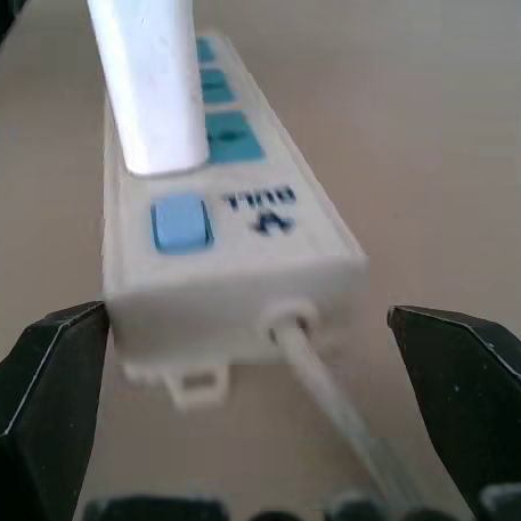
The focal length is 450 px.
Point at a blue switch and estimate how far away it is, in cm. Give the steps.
Position in the image: (177, 224)
Opposite edges: (152, 229), (208, 219)
Apparent span = √((208 - 152)² + (229 - 219)²) = 57 px
True span ≈ 1.4 cm
Distance from the camera = focal length × true span / apparent span = 450 × 1.4 / 57 = 11.1 cm
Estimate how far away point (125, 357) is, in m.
0.096
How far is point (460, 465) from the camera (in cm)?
7.8
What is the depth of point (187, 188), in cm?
11.8
